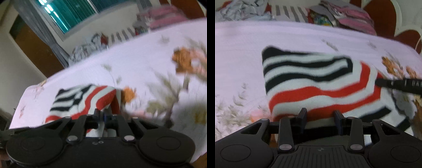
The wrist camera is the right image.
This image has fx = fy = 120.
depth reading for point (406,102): 30 centimetres
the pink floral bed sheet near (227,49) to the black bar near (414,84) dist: 40 centimetres
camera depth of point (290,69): 20 centimetres
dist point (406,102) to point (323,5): 122 centimetres
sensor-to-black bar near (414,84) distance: 15 centimetres
